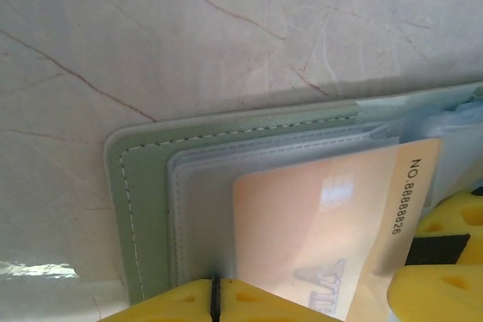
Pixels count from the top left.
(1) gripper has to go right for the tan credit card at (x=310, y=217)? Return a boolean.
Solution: True
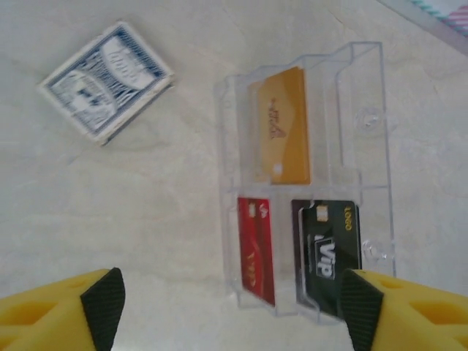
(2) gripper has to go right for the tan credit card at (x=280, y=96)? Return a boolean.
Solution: True
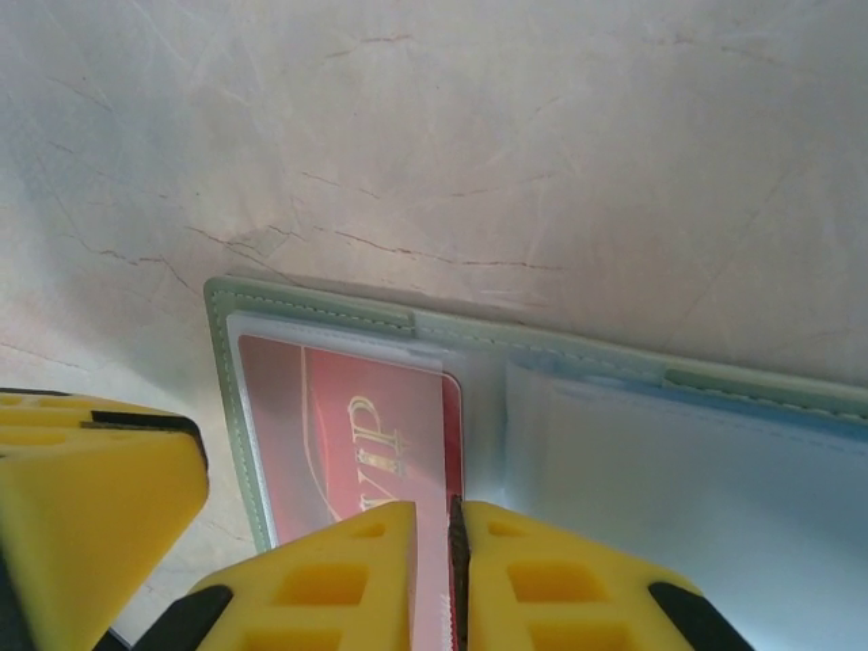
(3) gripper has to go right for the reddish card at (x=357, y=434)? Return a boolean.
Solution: False
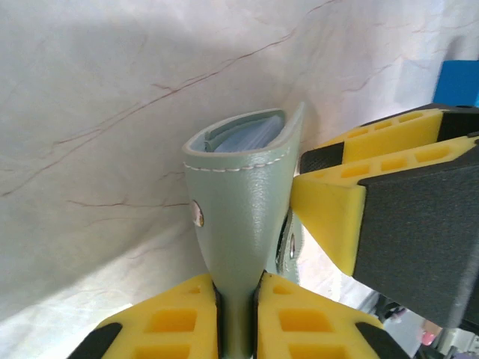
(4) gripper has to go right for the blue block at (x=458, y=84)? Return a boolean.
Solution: True
